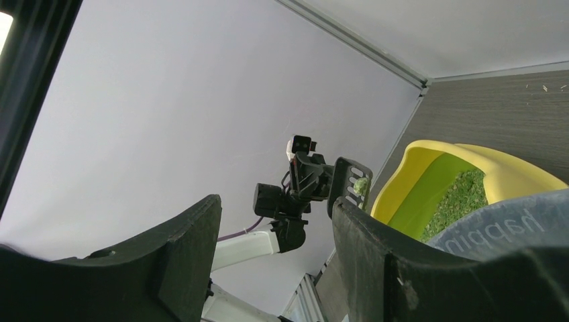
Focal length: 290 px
Estimate, in the real 3D scene, the distance from the point at 483,162 to the point at 272,102. Give it in millimeters. Format: JSON
=> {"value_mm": 598}
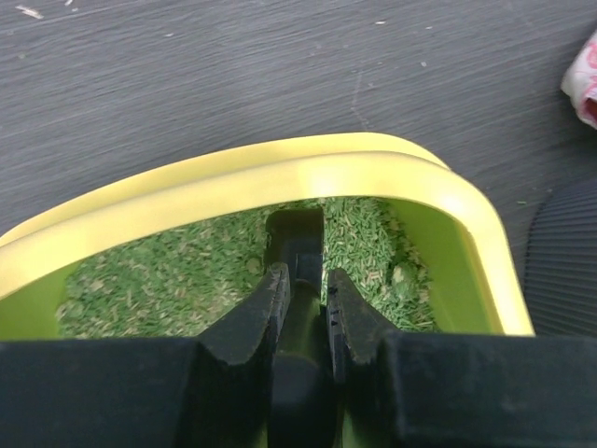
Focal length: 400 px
Estimate, in the real 3D scene, the distance from the point at 481,275 to the point at 291,427. Give it in millimeters. Format: JSON
=> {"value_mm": 120}
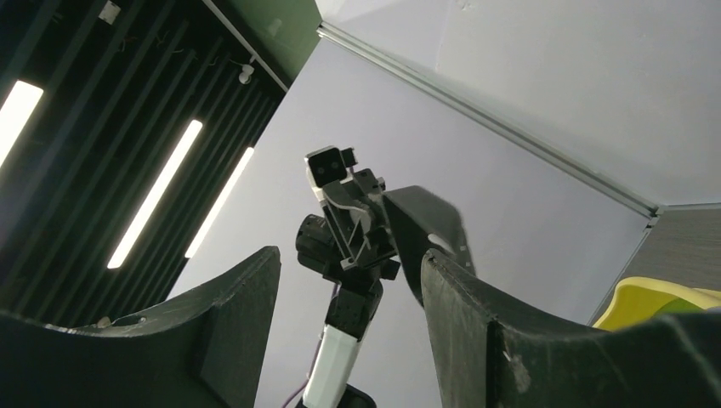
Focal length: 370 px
Estimate, in the real 3D scene, the distance from the point at 536,156 to the point at 602,176. Give it in millimeters. Format: JSON
=> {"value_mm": 151}
